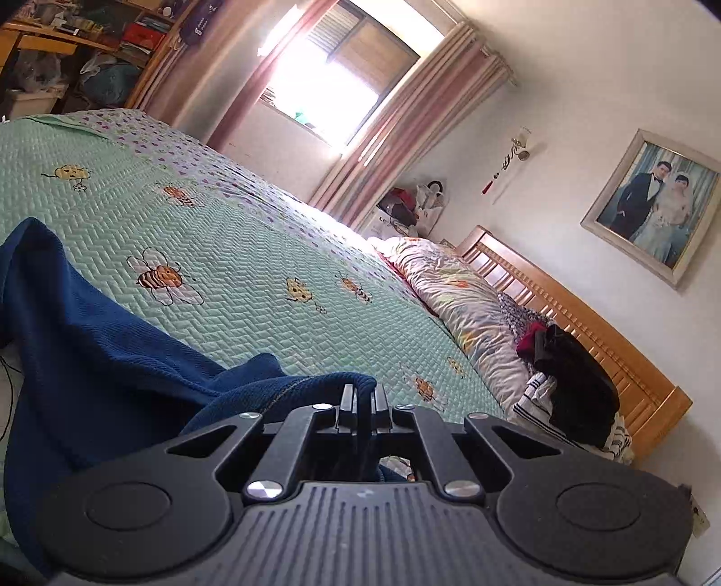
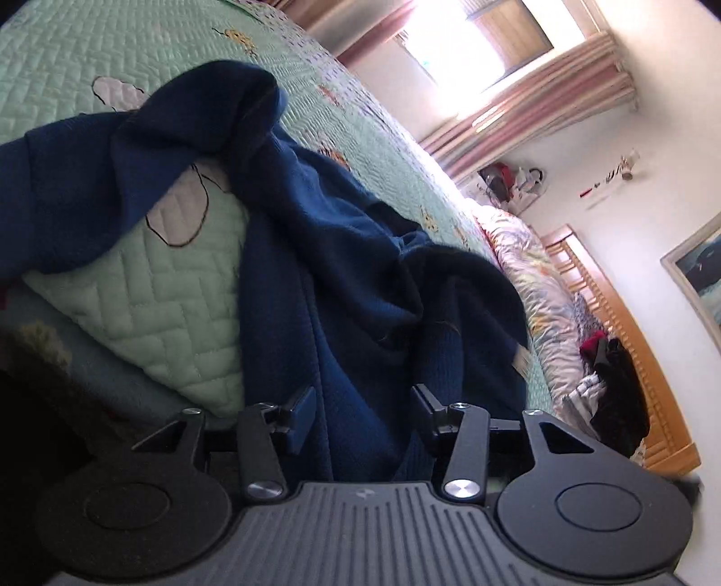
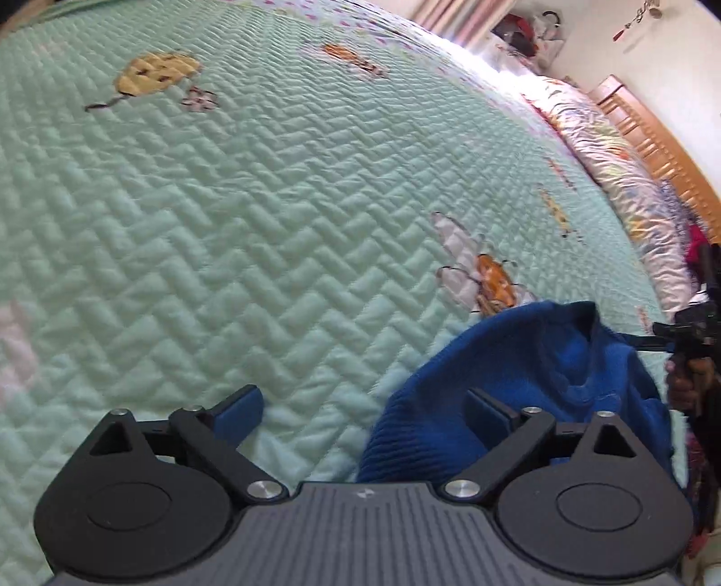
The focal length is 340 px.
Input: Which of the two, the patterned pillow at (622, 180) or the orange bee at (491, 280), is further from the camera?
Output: the patterned pillow
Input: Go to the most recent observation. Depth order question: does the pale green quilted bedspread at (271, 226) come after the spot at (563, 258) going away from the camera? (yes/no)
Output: no
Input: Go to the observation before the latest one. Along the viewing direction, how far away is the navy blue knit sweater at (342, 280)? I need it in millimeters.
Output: 222 mm
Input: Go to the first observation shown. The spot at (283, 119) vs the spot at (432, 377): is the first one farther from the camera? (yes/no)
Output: yes
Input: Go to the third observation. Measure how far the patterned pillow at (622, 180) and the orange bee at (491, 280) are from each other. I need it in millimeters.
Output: 1120 mm
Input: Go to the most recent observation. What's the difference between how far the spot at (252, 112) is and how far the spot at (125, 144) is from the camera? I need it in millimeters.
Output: 64 mm
